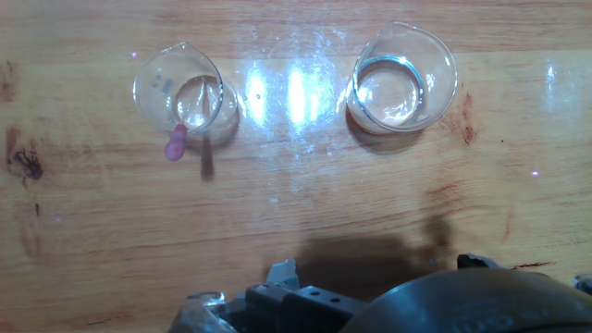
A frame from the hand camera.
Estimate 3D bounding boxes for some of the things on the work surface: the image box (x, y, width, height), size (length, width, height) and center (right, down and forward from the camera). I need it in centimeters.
clear glass beaker: [347, 22, 110, 112], [10.7, 9.2, 9.6], [10.0, -7.8, 37.5] cm

